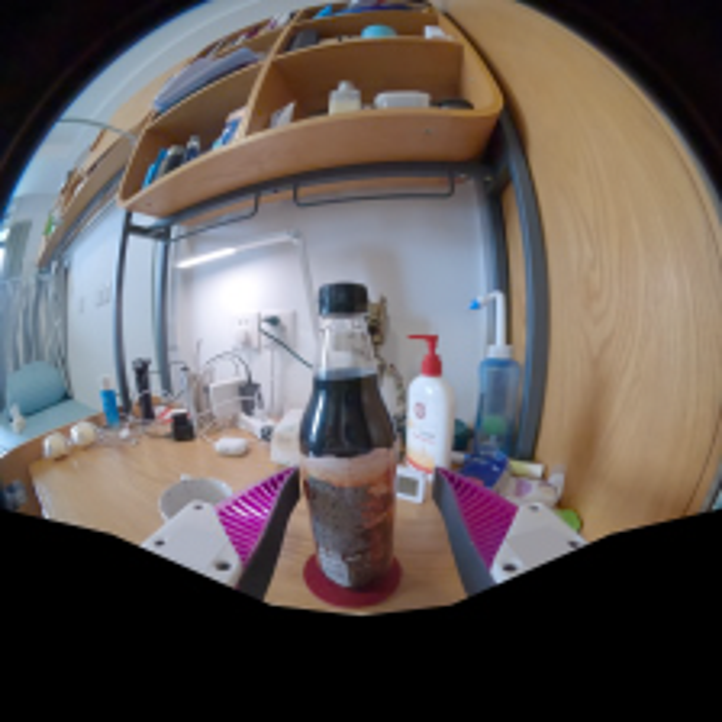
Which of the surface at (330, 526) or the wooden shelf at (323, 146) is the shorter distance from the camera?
Looks like the surface at (330, 526).

